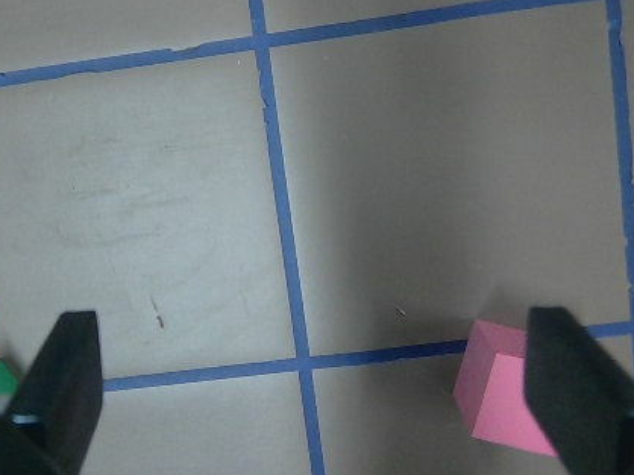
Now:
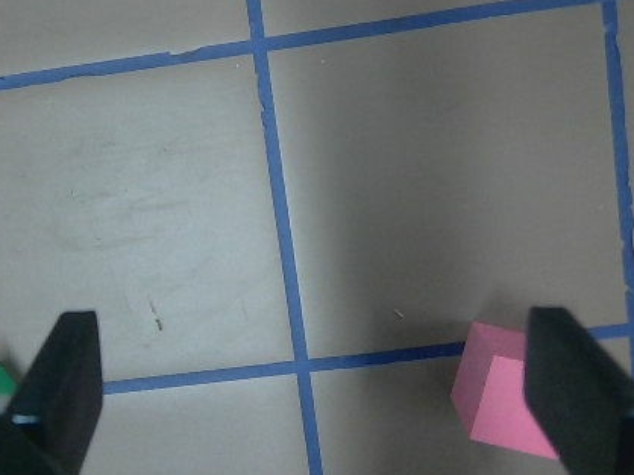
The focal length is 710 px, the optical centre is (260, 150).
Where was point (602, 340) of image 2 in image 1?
[604, 339]
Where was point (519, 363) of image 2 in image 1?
[521, 362]
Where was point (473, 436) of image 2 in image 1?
[475, 434]
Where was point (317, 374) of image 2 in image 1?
[319, 371]
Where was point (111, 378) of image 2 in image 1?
[112, 375]
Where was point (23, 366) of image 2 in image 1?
[24, 363]
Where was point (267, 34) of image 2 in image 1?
[269, 30]
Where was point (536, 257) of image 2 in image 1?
[538, 254]
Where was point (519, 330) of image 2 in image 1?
[521, 328]
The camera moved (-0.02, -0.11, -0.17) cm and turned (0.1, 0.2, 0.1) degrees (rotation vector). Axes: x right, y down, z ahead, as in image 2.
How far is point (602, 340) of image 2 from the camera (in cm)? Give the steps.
Same point in image 1: (604, 339)
Lens distortion: small
With the camera's turn undone = (604, 339) rotated by (-0.1, -0.2, -0.1) degrees = (601, 339)
Parallax in x = 601 − 602 = -1 px, too small to triangulate
Estimated depth ≈ 50.7 cm
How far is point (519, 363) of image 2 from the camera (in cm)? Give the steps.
Same point in image 1: (521, 362)
Lens distortion: small
With the camera's turn undone = (521, 362) rotated by (-0.1, -0.2, -0.1) degrees = (519, 363)
Parallax in x = 519 − 519 = 0 px, too small to triangulate
Estimated depth ≈ 45.1 cm
